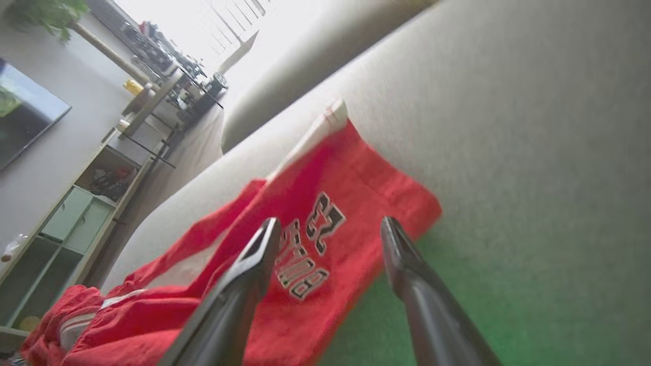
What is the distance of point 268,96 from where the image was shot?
1.824 ft

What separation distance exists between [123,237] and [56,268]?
1.445 feet

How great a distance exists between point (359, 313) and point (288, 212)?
0.249ft

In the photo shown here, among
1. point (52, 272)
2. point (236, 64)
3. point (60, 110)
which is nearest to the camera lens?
point (52, 272)

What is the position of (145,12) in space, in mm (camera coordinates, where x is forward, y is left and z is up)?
(3110, 2338, 2463)

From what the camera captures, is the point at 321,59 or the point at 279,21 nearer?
the point at 321,59

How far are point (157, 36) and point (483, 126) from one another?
3.215 metres

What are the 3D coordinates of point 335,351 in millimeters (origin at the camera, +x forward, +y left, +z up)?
(132, -5, -79)

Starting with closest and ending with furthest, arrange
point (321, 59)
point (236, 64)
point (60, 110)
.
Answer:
1. point (321, 59)
2. point (60, 110)
3. point (236, 64)

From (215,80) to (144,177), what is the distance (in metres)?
1.357

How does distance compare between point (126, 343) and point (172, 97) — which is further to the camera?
point (172, 97)

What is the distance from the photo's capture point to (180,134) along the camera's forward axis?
9.502 ft

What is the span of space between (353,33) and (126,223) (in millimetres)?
2549

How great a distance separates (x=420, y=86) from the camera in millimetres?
197

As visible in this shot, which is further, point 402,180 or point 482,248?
point 402,180

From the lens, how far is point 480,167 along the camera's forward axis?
0.434 ft

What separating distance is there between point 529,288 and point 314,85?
0.509 metres

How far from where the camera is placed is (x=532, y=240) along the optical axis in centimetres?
10.4

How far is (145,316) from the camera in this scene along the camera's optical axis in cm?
18.4

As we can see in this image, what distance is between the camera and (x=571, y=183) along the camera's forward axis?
10.5 centimetres

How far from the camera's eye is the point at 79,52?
2.576m

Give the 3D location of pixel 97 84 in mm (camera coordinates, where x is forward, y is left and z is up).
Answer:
(2630, 2495, 1299)

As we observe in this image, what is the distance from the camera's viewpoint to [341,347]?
0.431 feet
